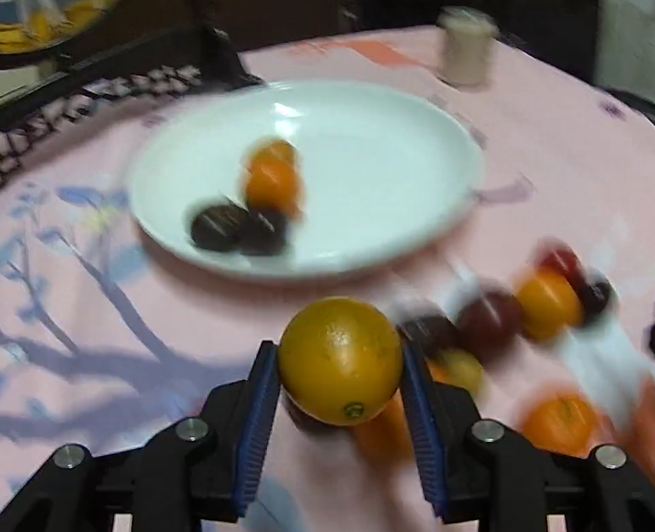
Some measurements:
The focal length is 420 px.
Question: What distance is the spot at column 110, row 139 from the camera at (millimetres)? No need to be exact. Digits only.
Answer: 402

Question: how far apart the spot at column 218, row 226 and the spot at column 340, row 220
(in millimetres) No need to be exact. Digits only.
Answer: 82

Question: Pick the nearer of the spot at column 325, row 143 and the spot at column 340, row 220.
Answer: spot at column 340, row 220

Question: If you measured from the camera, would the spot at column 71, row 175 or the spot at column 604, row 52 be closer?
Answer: spot at column 71, row 175

